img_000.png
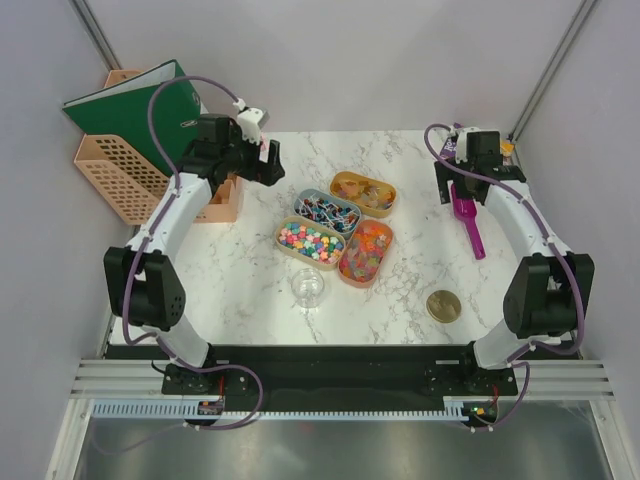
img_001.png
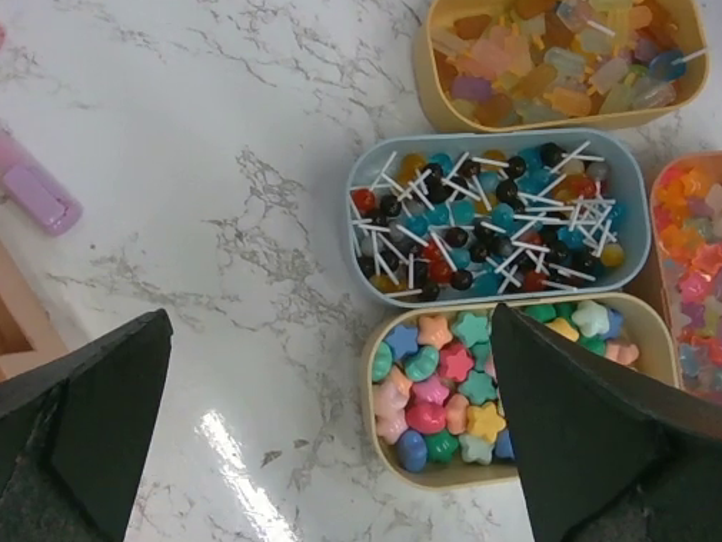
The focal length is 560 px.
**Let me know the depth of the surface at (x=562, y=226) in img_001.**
36.7 cm

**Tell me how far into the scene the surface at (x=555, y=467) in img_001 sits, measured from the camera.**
10.8 cm

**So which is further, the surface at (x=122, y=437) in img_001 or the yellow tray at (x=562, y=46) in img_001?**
the yellow tray at (x=562, y=46) in img_001

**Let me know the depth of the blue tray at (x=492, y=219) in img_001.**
36.5 cm

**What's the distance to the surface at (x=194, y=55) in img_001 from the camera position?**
35.9 cm

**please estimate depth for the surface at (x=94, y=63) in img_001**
34.8 cm

